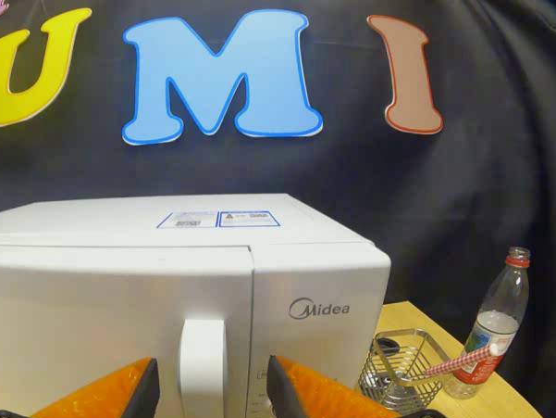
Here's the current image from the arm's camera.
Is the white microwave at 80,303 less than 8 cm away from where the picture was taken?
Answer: no
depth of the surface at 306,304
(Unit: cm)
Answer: Somewhere near 13 cm.
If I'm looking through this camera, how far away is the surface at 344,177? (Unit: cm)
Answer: I'd say 48 cm.
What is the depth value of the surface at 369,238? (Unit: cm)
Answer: 49 cm, roughly.
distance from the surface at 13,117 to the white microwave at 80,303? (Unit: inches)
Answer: Close to 22 in.
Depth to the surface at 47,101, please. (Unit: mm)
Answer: The camera is 406 mm from the surface at 47,101.
